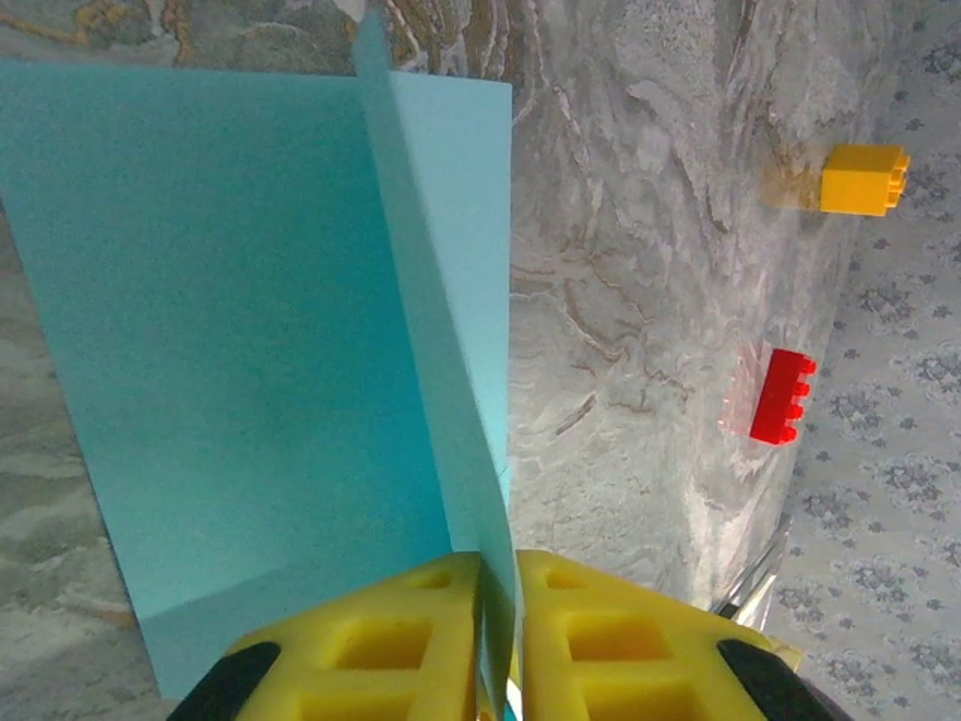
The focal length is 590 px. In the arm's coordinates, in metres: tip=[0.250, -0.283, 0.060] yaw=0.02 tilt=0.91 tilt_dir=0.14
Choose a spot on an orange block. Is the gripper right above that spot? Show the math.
Orange block: pixel (864, 179)
Going straight down, the gripper lands at: (334, 493)
Gap right in the picture ≈ 0.389 m
Gap up in the picture ≈ 0.042 m
Picture right, in the arm's axes = (cos(yaw), sin(yaw)) = (cos(0.02), sin(0.02)) = (1.000, 0.020)
Picture up, in the arm's axes = (-sin(yaw), cos(yaw)) = (-0.020, 1.000)
Move = gap right * picture right + gap up * picture up = 0.389 * (1.000, 0.020) + 0.042 * (-0.020, 1.000) = (0.388, 0.050) m
Goal = tip + move = (0.250, -0.283) + (0.388, 0.050) = (0.638, -0.233) m
Length of the move = sqrt(0.388^2 + 0.050^2) = 0.391 m
Lined up (within 0.02 m)? 0.391 >= 0.02, so no
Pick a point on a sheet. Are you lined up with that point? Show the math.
Sheet: pixel (256, 344)
Going straight down, the gripper lands at: (334, 493)
Gap right in the picture ≈ -0.010 m
Gap up in the picture ≈ 0.033 m
Picture right, in the arm's axes = (cos(yaw), sin(yaw)) = (cos(0.02), sin(0.02)) = (1.000, 0.020)
Picture up, in the arm's axes = (-sin(yaw), cos(yaw)) = (-0.020, 1.000)
Move = gap right * picture right + gap up * picture up = -0.010 * (1.000, 0.020) + 0.033 * (-0.020, 1.000) = (-0.011, 0.033) m
Goal = tip + move = (0.250, -0.283) + (-0.011, 0.033) = (0.239, -0.250) m
Length of the move = sqrt((-0.011)^2 + 0.033^2) = 0.035 m
Lined up (within 0.02 m)? 0.035 >= 0.02, so no
